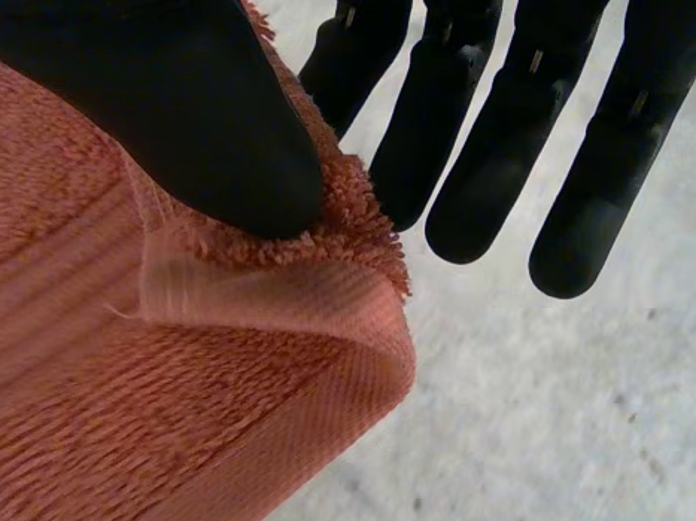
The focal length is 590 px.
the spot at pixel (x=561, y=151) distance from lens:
30.5in
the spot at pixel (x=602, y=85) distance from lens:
33.4in
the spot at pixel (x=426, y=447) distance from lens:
22.0in
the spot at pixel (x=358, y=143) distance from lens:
27.5in
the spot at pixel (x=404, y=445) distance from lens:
21.9in
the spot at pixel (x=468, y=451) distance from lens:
22.3in
